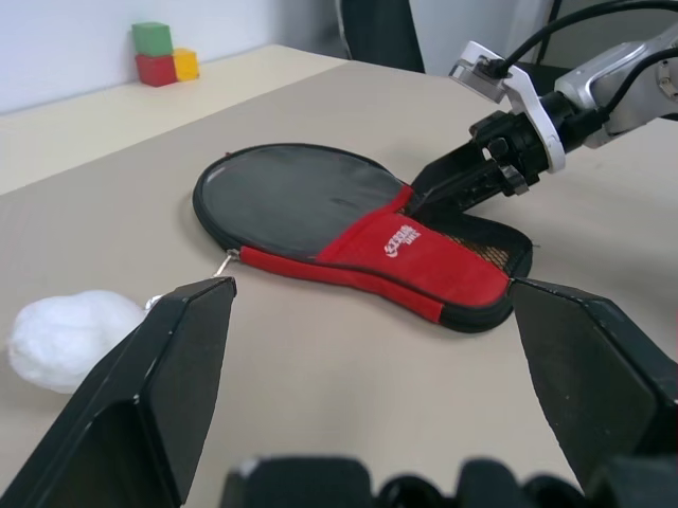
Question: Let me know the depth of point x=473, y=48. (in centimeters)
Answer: It's about 30.3 cm away.

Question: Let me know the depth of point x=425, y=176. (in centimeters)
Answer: It's about 35.0 cm away.

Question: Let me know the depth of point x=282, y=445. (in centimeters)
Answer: It's about 20.3 cm away.

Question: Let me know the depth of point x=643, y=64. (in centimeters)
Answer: It's about 27.2 cm away.

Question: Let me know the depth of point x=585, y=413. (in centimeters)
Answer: It's about 7.3 cm away.

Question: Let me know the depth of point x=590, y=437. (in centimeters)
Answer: It's about 7.1 cm away.

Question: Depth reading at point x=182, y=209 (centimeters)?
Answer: The depth is 37.6 cm.

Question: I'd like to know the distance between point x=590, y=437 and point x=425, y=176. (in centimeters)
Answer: approx 29.8 cm

